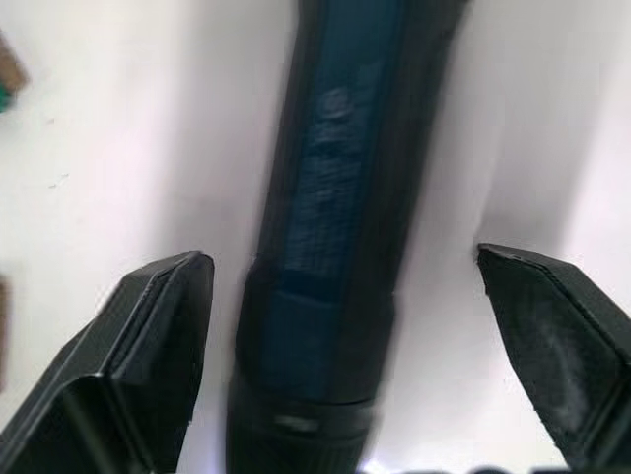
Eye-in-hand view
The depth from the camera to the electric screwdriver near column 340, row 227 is 73 mm.
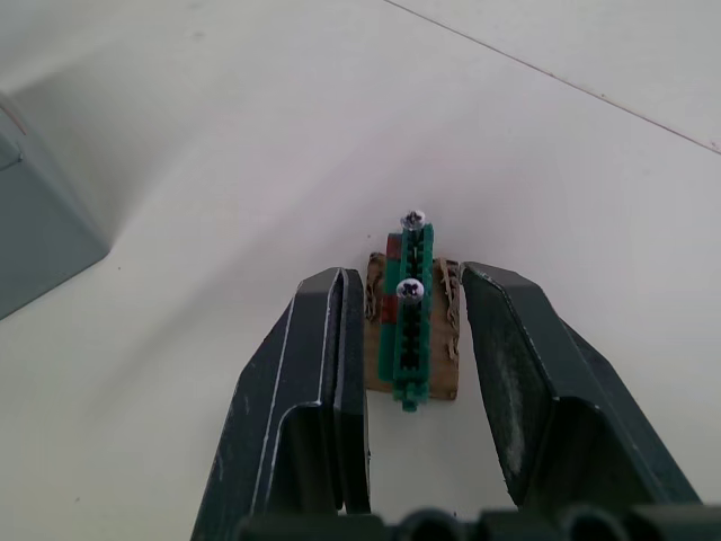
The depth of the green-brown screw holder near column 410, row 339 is 106 mm.
